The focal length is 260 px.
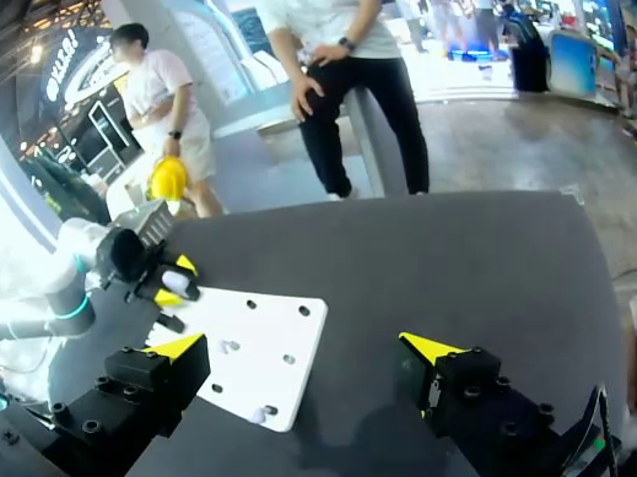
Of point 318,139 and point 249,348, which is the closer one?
point 249,348

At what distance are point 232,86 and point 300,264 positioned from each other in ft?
11.324

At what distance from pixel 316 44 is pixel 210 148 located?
2.540 ft

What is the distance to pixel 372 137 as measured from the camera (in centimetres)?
102.8

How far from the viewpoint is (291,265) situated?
0.365 m

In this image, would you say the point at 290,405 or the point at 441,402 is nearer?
the point at 441,402

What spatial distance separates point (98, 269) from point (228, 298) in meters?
0.261

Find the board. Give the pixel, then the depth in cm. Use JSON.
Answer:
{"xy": [259, 335], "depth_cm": 29.6}

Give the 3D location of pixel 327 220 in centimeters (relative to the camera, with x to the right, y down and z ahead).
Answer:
(1.3, -2.9, 40.4)

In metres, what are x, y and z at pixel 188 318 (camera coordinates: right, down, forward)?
(-0.204, 0.124, 0.358)

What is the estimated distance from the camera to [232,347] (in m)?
0.290

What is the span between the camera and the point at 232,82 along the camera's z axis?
2871 millimetres

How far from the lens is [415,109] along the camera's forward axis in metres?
0.962

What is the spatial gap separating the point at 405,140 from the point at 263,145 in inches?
61.96

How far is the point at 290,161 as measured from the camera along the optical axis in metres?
2.133

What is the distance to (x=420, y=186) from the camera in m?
1.198

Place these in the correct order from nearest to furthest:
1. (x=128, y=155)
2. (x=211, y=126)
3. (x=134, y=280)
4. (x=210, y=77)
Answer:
1. (x=134, y=280)
2. (x=211, y=126)
3. (x=210, y=77)
4. (x=128, y=155)

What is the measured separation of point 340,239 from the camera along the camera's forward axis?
0.365 meters
